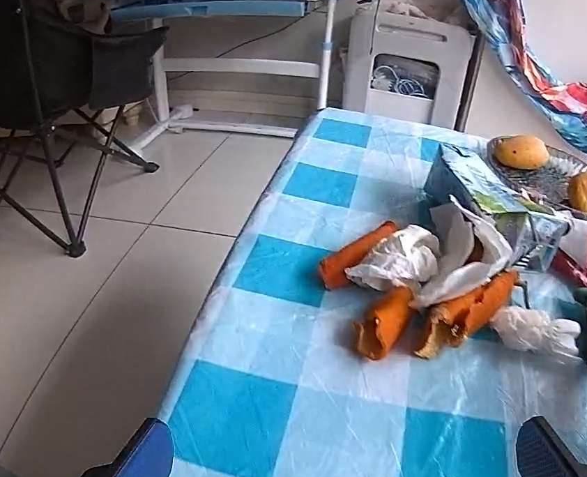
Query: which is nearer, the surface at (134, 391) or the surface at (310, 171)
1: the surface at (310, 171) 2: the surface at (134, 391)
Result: 1
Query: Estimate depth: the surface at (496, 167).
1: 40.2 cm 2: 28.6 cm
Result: 1
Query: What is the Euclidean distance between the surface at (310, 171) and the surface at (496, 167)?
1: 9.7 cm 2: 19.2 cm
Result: 2
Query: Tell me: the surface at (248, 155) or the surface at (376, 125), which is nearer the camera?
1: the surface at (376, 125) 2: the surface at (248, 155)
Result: 1
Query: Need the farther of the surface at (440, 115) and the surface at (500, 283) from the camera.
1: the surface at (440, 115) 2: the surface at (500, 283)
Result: 1
